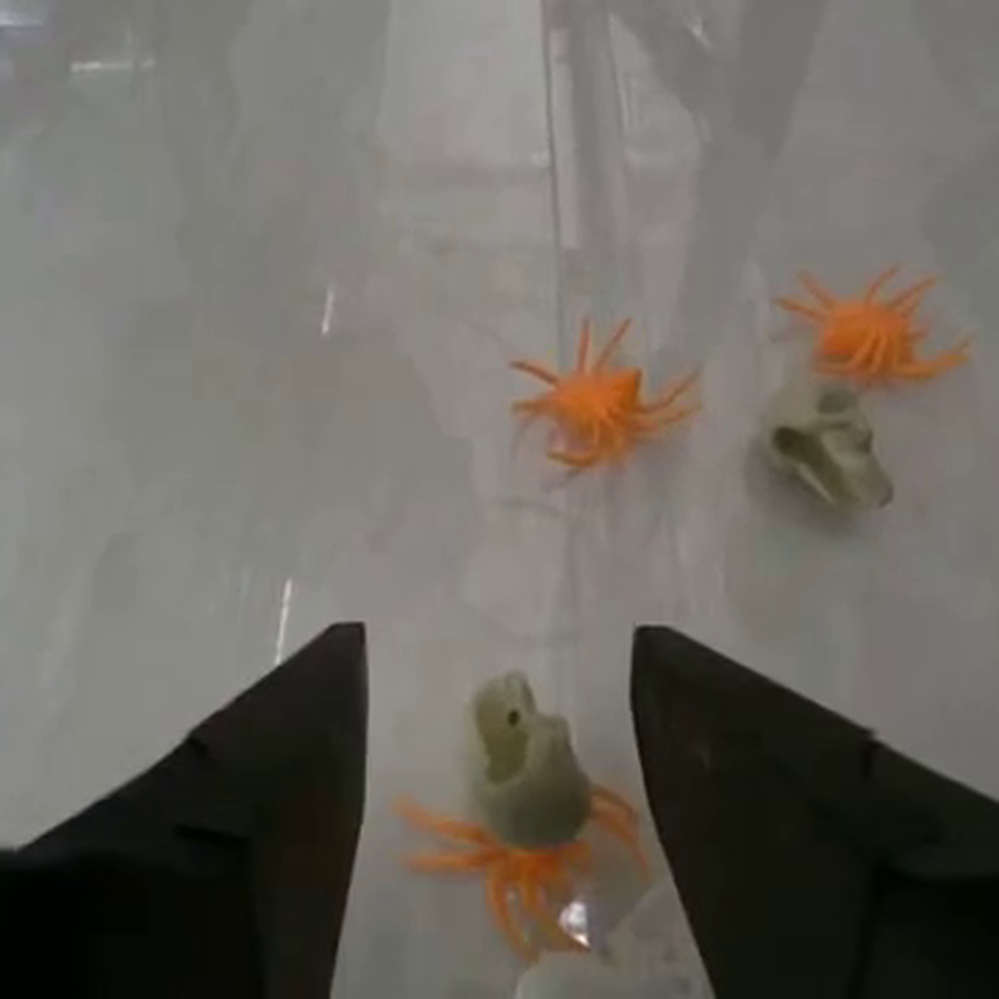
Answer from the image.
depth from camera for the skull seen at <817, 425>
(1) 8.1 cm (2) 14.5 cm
(2) 14.5 cm
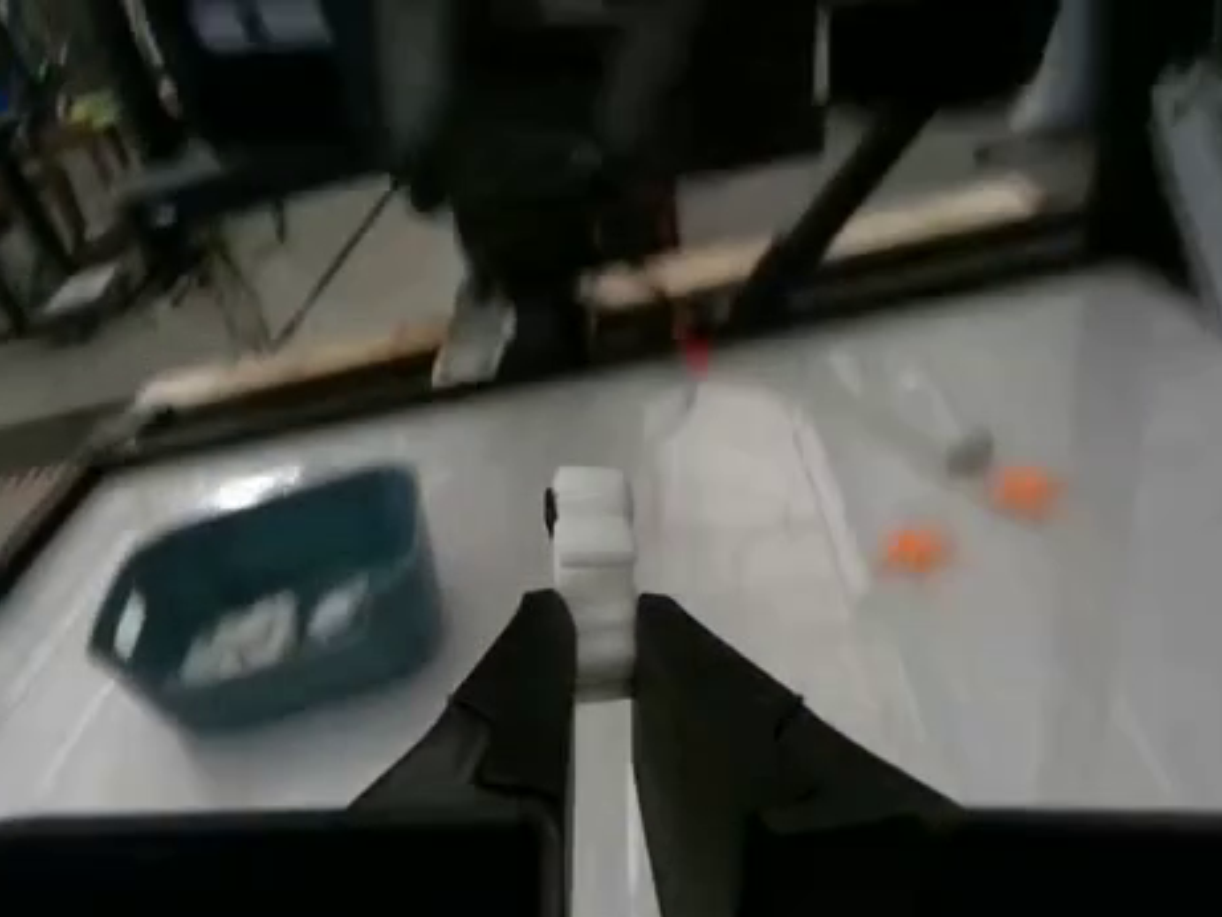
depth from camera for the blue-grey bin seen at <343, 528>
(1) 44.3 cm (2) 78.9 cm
(1) 44.3 cm
